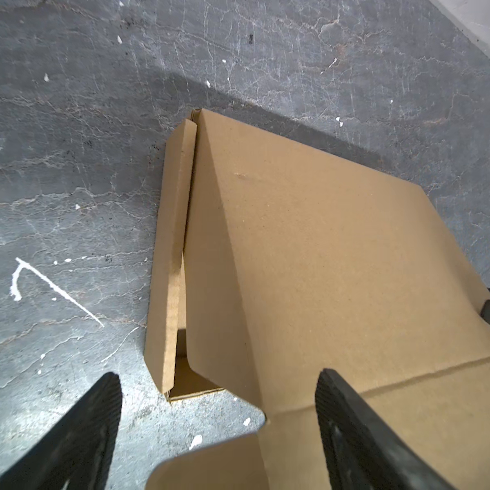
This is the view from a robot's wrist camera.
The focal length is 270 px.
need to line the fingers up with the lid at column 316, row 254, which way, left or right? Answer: right
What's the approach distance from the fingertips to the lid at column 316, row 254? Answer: 7.1cm
